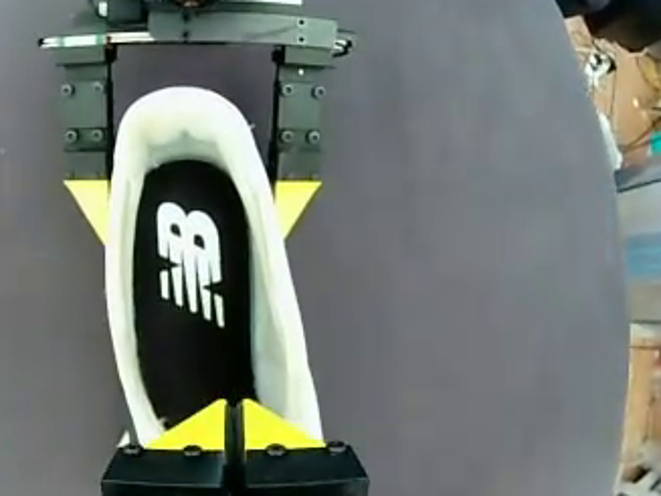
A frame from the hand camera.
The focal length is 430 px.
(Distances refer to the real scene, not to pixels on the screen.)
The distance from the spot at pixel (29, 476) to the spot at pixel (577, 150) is 0.482 meters.
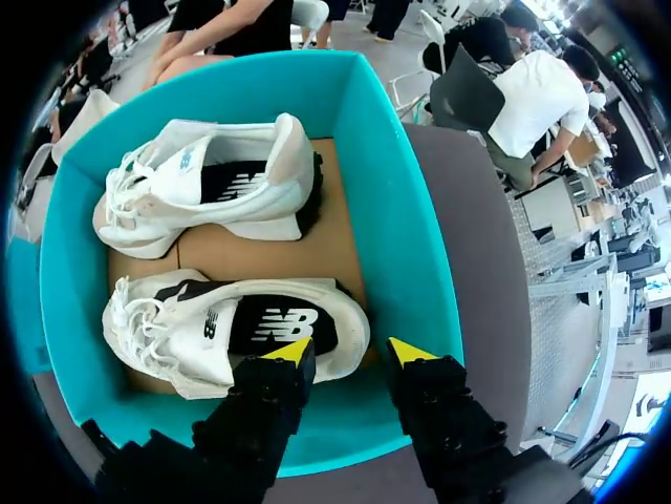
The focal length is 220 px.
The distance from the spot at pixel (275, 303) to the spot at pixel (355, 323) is 0.076 meters.
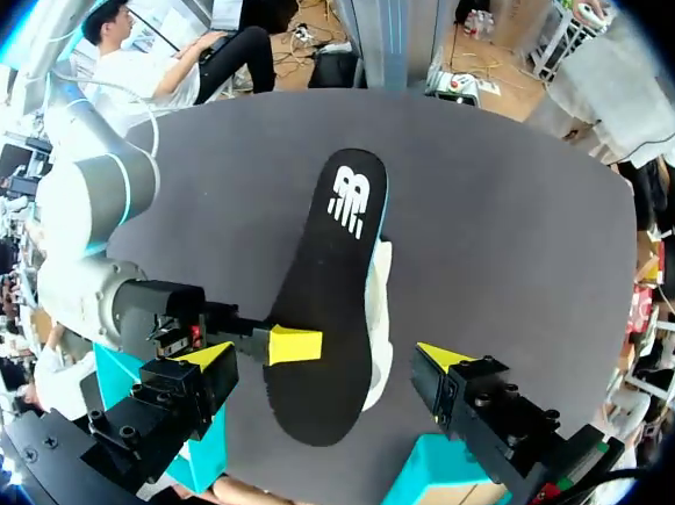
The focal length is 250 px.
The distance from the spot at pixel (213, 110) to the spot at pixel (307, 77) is 1.109 meters.
